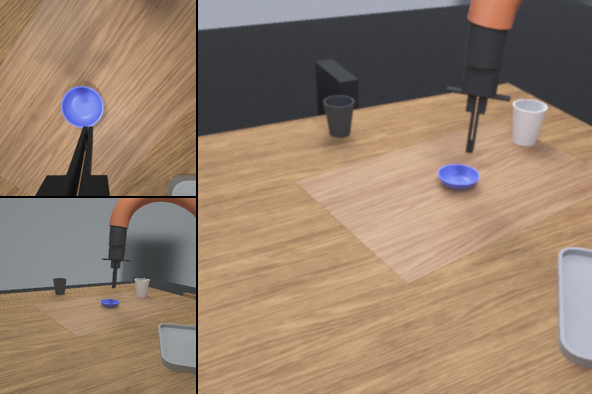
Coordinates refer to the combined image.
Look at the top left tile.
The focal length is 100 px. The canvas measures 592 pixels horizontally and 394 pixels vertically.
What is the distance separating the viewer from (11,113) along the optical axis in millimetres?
240

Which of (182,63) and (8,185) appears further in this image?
(8,185)

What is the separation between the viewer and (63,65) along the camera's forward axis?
0.224m

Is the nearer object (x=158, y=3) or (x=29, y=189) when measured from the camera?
(x=158, y=3)

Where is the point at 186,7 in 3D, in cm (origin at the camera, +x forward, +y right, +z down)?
(20.5, 17.5, -17.8)

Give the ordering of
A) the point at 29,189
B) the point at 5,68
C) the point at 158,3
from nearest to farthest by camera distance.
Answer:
the point at 158,3 < the point at 5,68 < the point at 29,189

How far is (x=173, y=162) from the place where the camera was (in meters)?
0.250

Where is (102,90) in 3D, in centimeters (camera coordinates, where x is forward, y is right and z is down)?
(23.0, 1.1, -1.6)

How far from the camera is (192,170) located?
0.252 m

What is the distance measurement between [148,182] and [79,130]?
0.708 feet

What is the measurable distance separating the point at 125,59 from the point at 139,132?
6.56 inches

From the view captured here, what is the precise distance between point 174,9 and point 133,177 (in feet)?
1.251

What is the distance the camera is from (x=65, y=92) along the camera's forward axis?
0.232 meters

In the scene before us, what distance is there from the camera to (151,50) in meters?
0.217

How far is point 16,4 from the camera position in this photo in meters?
0.211

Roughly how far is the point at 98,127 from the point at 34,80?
17.7 cm

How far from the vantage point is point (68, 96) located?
0.217 m

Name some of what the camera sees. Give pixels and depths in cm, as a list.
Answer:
- bowl (82, 107): 23.1 cm
